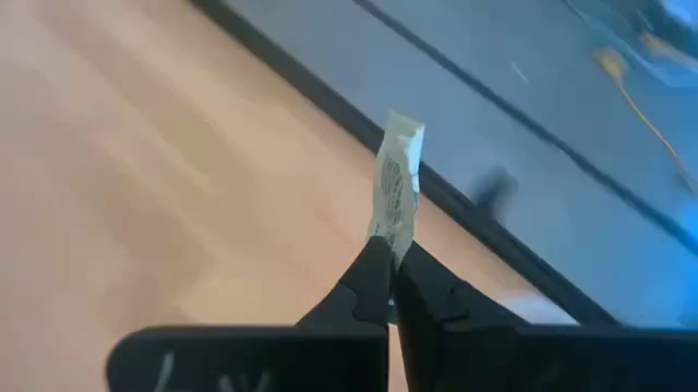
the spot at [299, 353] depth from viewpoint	1.4 in.
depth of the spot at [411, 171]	3.8 in.
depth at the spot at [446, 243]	14.5 in.
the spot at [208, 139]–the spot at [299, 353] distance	14.4 in.
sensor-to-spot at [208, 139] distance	14.3 in.
